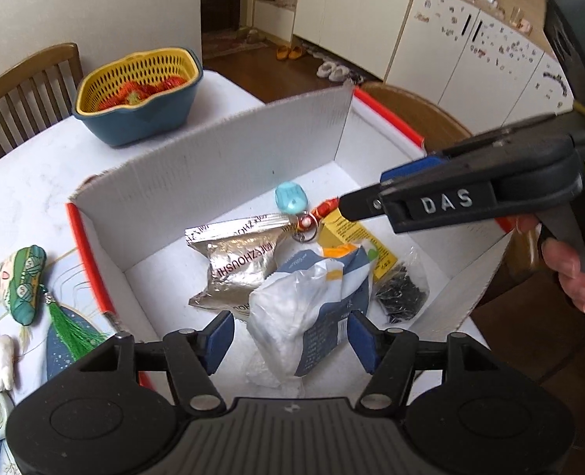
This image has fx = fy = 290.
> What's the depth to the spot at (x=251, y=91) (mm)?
1766
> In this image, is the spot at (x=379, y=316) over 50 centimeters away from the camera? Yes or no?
no
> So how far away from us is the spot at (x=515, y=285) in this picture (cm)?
34.2
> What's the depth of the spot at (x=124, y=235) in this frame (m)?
0.217
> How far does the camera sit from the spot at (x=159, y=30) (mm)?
834
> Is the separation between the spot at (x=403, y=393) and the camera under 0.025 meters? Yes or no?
no
